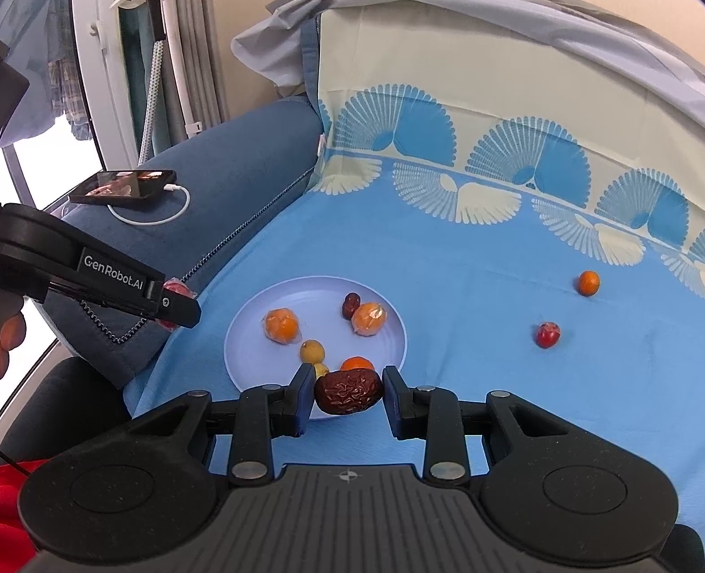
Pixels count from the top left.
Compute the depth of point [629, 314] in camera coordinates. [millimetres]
379

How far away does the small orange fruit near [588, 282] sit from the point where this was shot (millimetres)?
401

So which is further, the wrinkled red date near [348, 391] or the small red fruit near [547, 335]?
small red fruit

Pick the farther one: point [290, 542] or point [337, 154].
point [337, 154]

